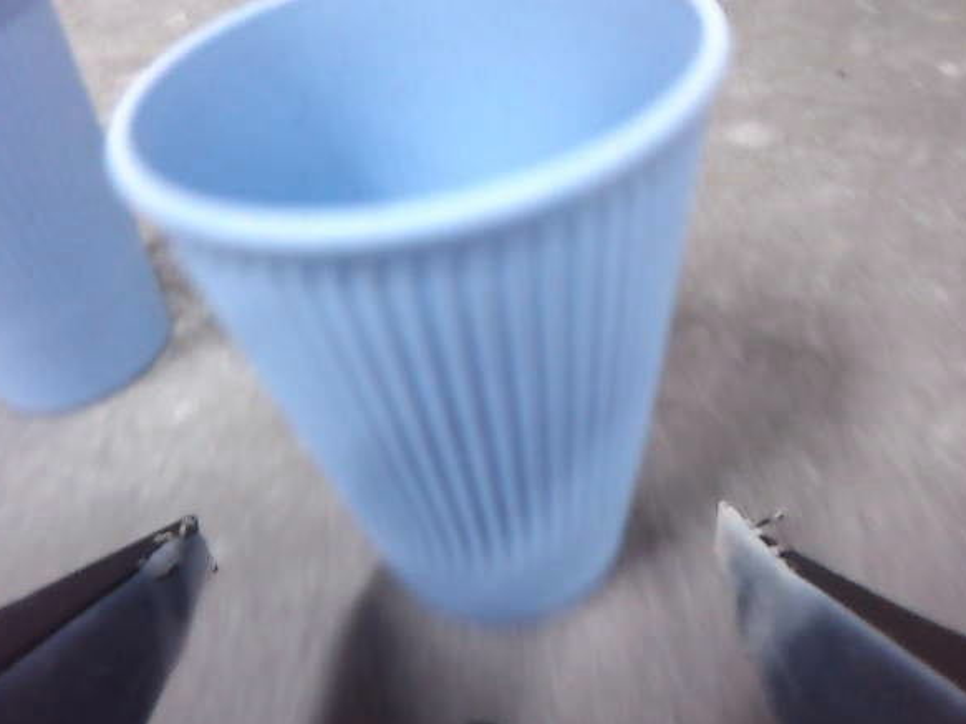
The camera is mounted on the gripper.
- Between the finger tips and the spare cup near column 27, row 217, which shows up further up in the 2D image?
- the spare cup near column 27, row 217
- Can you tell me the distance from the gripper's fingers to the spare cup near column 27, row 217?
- 13.4 cm
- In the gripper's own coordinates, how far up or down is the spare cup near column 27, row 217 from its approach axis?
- up: 4.7 cm
